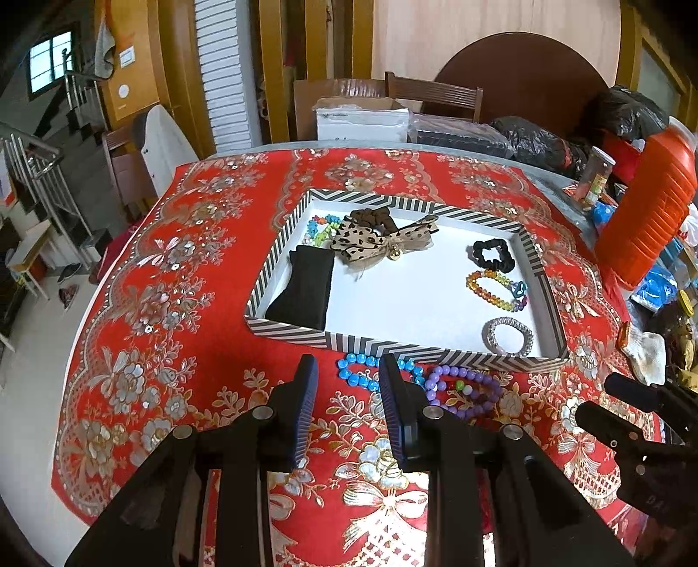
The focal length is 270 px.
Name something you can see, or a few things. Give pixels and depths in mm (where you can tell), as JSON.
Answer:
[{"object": "black pouch", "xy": [306, 290], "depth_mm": 262}, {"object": "black scrunchie", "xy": [493, 255], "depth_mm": 344}, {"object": "purple bead bracelet", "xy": [465, 386]}, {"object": "leopard-print bow", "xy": [380, 240], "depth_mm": 324}, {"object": "rainbow bead bracelet", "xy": [497, 290]}, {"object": "silver bracelet", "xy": [511, 336]}]

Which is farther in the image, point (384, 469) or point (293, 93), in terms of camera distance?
point (293, 93)

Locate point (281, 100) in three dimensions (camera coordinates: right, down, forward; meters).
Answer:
(-0.281, -0.791, 0.872)

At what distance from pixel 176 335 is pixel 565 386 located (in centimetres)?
45.1

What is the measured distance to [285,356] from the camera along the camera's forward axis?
251mm

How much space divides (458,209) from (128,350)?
481 mm

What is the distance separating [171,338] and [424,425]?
29.2 centimetres

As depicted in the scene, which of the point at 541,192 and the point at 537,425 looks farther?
the point at 541,192

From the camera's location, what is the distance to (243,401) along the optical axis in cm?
21.9

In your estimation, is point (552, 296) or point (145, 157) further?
point (145, 157)

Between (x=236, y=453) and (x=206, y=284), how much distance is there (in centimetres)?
29.3

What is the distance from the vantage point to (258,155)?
1.737 feet

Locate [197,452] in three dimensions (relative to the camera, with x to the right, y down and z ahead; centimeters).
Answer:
(-4.6, 4.8, 6.1)

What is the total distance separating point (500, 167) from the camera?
0.56 m

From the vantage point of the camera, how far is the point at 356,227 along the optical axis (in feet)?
0.96

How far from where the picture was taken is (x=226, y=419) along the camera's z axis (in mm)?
207

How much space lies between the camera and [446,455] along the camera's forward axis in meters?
0.06

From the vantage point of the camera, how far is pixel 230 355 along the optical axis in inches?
9.79
